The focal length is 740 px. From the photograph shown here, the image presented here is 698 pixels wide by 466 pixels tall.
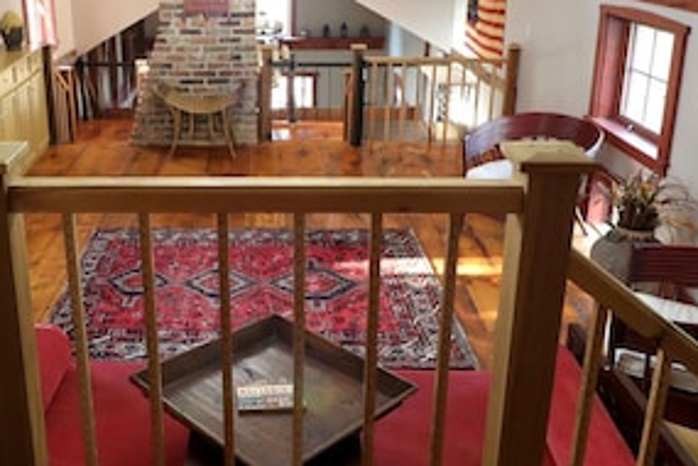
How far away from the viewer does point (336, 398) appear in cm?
260

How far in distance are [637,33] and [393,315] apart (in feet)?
8.56

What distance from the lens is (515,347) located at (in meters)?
1.47

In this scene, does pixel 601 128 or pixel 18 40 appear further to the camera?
pixel 18 40

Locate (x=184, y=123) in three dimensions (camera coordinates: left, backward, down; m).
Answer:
(1.54, -6.66, -1.02)

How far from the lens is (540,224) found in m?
1.39

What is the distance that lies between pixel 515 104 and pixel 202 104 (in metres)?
2.75

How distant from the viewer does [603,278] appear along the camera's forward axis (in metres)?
1.46

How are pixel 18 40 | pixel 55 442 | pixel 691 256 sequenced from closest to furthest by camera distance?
pixel 55 442, pixel 691 256, pixel 18 40

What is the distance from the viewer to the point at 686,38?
4342 millimetres

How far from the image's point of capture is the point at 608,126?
5.33m

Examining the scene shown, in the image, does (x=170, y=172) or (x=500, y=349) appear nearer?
(x=500, y=349)

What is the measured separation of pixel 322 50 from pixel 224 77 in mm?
5502

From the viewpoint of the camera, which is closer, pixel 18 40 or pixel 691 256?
pixel 691 256

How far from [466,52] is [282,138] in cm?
259

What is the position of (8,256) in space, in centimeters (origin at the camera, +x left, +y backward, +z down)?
(63, -131, 4)

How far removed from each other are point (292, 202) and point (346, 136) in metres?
5.47

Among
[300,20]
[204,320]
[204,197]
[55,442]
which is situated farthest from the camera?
[300,20]

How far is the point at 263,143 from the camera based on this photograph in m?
6.78

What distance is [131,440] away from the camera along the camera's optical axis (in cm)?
231

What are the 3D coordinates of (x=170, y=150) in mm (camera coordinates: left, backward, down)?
(1651, -6581, -756)

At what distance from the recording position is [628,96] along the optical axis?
17.4 feet

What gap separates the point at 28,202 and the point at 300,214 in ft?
1.62
